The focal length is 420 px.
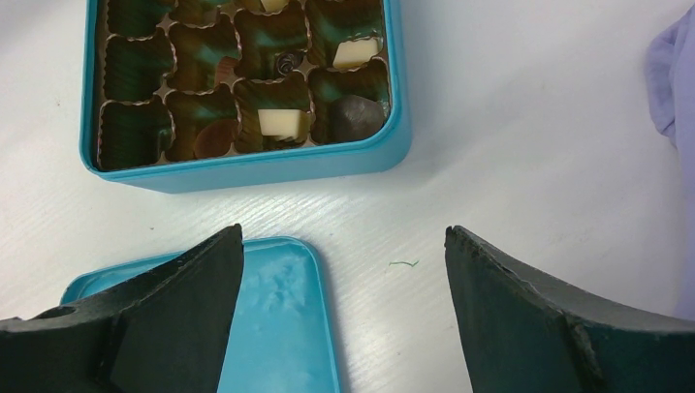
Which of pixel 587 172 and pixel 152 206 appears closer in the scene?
pixel 587 172

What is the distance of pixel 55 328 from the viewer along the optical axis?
5.7 cm

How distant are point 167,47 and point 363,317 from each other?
0.20 meters

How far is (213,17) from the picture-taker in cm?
26.5

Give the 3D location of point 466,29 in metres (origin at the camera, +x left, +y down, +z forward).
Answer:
(-0.073, -0.102, 0.252)

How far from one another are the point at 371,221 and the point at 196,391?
0.526ft

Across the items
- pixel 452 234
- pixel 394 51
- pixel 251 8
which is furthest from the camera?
pixel 251 8

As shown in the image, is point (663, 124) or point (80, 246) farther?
point (80, 246)

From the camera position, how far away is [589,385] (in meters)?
0.06

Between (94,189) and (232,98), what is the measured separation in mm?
139

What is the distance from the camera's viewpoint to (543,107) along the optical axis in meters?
0.24

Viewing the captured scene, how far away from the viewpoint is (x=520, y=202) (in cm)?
23.2

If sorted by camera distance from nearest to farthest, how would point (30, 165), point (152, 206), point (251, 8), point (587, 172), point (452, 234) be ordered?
point (452, 234), point (587, 172), point (251, 8), point (152, 206), point (30, 165)

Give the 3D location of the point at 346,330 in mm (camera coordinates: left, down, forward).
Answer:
(1, 78, 246)

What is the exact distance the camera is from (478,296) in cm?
11.4

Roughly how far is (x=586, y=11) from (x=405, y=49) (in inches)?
4.14

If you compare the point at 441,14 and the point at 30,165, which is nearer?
the point at 441,14

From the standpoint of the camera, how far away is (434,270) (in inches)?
9.38

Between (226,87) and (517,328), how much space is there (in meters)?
0.20

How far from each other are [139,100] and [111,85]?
0.02 meters

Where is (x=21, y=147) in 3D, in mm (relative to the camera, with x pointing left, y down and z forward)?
(254, -38, 322)

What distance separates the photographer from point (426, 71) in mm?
255

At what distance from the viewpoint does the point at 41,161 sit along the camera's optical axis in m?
0.32
